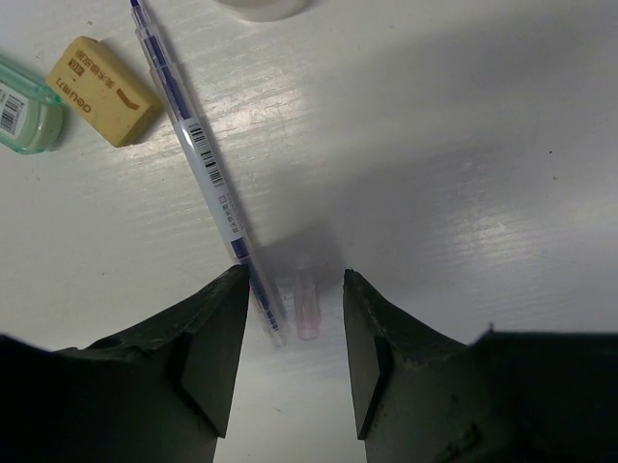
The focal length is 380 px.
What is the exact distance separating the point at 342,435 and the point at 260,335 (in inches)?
2.68

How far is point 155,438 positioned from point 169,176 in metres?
0.11

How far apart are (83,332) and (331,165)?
0.459 ft

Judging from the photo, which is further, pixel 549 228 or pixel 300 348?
pixel 300 348

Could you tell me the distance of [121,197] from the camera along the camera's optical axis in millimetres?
155

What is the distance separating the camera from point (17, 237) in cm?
16.4

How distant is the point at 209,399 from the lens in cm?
9.4

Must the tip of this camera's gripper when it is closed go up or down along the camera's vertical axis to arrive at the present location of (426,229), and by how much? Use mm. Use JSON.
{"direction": "up", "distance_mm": 19}

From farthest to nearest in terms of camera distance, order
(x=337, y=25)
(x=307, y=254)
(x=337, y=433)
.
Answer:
(x=337, y=433) > (x=307, y=254) > (x=337, y=25)

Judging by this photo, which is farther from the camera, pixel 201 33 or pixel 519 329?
pixel 519 329

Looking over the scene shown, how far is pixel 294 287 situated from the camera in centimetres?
16.3

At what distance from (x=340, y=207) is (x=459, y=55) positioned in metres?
0.07

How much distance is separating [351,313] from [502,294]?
7.9 centimetres

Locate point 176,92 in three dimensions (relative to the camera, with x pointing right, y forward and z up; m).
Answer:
(-0.049, 0.139, 0.053)

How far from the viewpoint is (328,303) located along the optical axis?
6.47 inches

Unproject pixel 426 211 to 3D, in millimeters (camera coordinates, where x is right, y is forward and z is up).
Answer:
(46, 149, 9)

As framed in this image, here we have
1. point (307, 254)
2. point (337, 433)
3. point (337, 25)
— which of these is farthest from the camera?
point (337, 433)

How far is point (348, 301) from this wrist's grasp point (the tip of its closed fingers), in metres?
0.03

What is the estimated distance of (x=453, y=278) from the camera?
0.16 meters

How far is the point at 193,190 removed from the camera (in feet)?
0.50

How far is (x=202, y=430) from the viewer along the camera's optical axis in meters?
0.09

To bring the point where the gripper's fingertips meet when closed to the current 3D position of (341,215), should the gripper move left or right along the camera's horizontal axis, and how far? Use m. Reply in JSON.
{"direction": "right", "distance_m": 0.019}

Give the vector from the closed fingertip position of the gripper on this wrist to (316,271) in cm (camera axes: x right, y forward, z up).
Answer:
(0.9, 1.0, 0.1)

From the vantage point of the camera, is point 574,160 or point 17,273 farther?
point 17,273

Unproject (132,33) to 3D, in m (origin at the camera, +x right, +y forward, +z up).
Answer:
(-0.064, 0.136, 0.073)

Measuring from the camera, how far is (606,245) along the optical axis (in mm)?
148

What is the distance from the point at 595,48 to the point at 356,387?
5.38 inches
